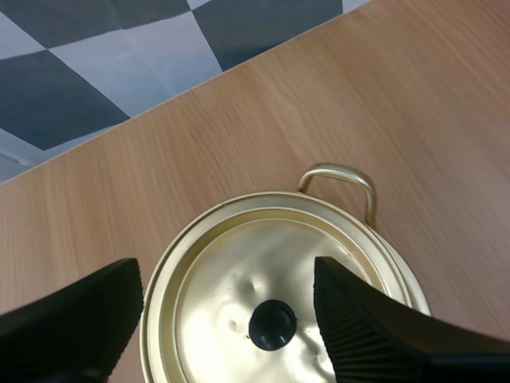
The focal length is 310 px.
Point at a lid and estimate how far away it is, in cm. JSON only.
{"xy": [231, 280], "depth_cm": 21.6}
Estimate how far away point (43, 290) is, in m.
0.326
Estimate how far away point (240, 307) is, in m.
0.210
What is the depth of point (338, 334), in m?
0.092
